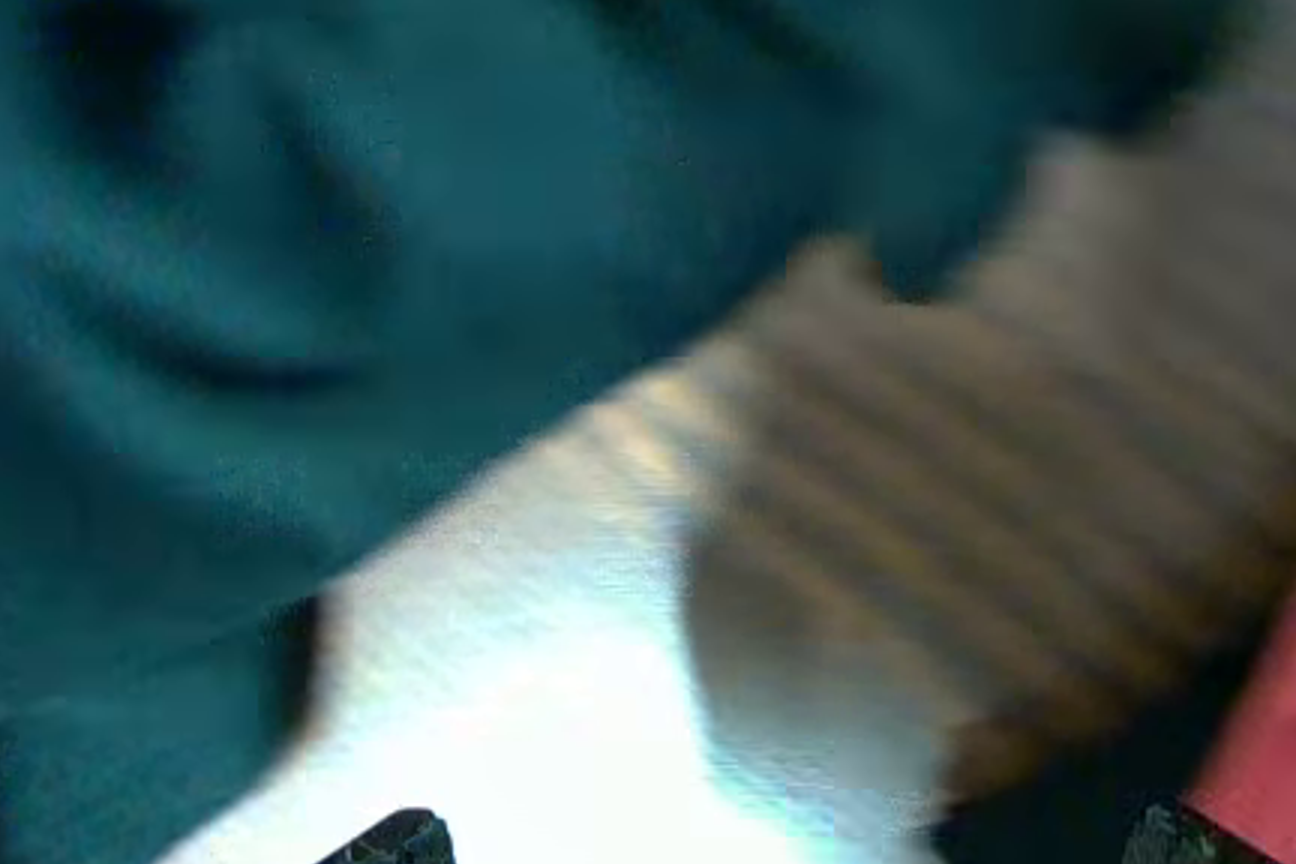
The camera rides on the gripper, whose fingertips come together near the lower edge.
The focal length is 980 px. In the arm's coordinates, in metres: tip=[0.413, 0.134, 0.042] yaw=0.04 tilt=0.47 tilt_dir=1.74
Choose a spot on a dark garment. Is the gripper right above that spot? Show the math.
Dark garment: at (277, 223)
Where the gripper would land: (808, 743)
Offset right in the picture ≈ -0.069 m
Offset up in the picture ≈ 0.071 m
Picture right, in the arm's axes = (cos(yaw), sin(yaw)) = (cos(0.04), sin(0.04)) = (0.999, 0.040)
Picture up, in the arm's axes = (-sin(yaw), cos(yaw)) = (-0.040, 0.999)
Move = offset right · picture right + offset up · picture up = -0.069 · (0.999, 0.040) + 0.071 · (-0.040, 0.999) = (-0.072, 0.068) m
Goal = tip + move = (0.413, 0.134) + (-0.072, 0.068) = (0.341, 0.202) m
Length of the move = √((-0.072)² + 0.068²) = 0.099 m
Lined up (within 0.02 m)? 0.099 ≥ 0.02, so no
